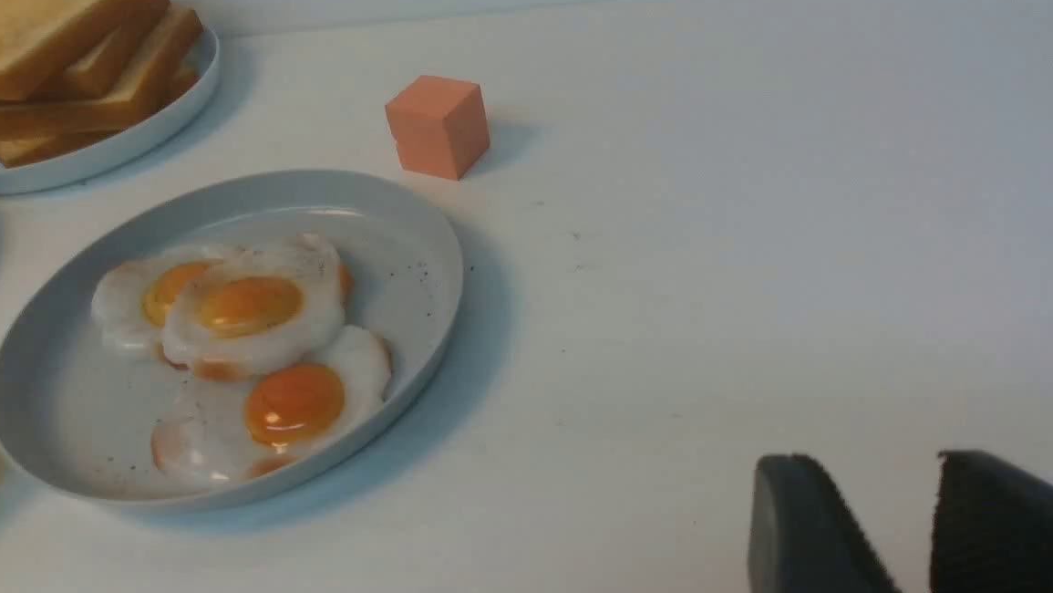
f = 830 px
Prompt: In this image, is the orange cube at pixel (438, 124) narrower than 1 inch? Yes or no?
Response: no

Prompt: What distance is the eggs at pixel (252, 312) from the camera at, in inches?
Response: 13.0 inches

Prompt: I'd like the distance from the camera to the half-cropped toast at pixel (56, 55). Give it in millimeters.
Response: 431 millimeters

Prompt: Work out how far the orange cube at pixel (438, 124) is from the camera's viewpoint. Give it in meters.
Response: 0.392 meters

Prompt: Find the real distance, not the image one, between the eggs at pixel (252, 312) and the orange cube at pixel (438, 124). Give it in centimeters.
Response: 12.7 centimeters

